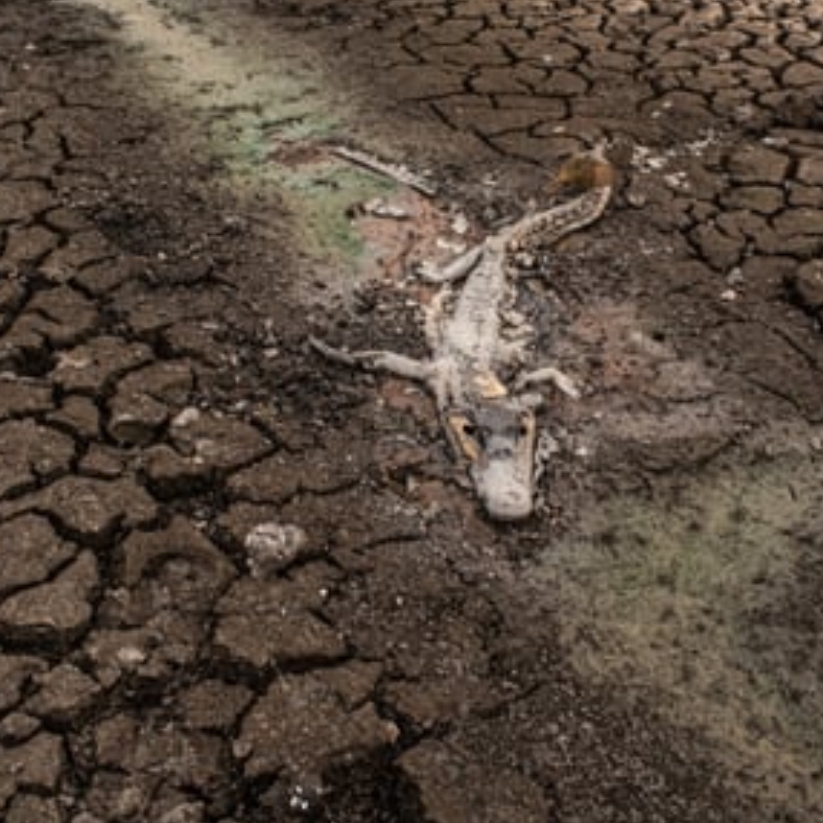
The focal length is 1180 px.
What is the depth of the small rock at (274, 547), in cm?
260.9
